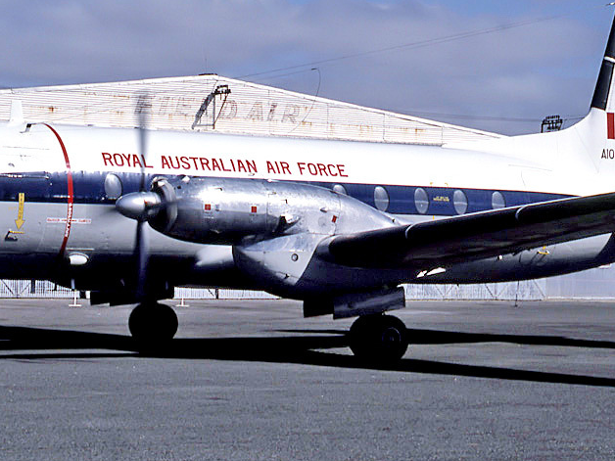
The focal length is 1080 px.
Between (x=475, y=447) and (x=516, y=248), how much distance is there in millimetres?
9883

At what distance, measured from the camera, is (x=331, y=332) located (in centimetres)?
2790

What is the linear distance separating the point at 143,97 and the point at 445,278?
703 cm

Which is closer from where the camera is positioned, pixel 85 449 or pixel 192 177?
pixel 85 449

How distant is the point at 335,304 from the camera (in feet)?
61.0

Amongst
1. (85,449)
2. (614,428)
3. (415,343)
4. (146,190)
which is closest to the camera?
(85,449)

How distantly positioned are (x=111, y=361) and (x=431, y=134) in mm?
47057

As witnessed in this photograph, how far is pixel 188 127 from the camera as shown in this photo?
5820cm

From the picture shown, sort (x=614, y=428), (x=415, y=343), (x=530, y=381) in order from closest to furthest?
(x=614, y=428) → (x=530, y=381) → (x=415, y=343)

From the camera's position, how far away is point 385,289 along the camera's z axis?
18.9 meters

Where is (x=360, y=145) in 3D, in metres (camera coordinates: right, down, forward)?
(1.14, -1.82, 23.24)

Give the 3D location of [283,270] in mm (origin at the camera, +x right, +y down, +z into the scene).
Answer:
(-403, 670, 18101)

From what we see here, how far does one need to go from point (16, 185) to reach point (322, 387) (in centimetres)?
744

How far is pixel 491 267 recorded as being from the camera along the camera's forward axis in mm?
22856

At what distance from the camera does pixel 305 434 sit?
33.8 ft

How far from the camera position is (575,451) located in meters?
9.60

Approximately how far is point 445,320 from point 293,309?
343 inches

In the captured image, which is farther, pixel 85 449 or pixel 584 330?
pixel 584 330

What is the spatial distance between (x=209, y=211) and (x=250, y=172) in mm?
3535

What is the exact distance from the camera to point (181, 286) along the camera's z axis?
21.1 m

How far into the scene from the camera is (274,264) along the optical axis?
1806 cm

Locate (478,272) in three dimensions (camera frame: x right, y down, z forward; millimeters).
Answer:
(3530, 870, 22729)

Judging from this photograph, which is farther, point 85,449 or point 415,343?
point 415,343
